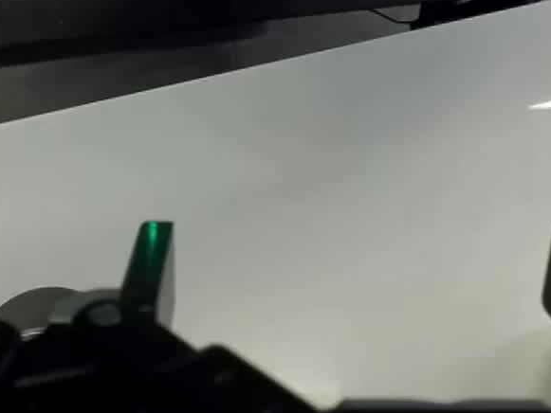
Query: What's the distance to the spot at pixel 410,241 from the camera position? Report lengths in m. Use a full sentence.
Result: From the lens, the spot at pixel 410,241 is about 0.511 m away.
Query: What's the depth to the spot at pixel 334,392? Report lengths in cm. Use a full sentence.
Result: The range from the camera to the spot at pixel 334,392 is 50.8 cm.
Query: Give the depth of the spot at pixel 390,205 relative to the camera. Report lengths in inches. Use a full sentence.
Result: In camera coordinates, the spot at pixel 390,205 has a depth of 19.9 in.
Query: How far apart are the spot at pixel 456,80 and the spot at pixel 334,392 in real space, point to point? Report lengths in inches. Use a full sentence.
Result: Going straight from the spot at pixel 456,80 to the spot at pixel 334,392 covers 9.5 in.
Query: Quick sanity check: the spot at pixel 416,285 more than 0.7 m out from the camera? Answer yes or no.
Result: no
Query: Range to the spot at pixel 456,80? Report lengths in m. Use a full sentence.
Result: The spot at pixel 456,80 sits 0.510 m from the camera.
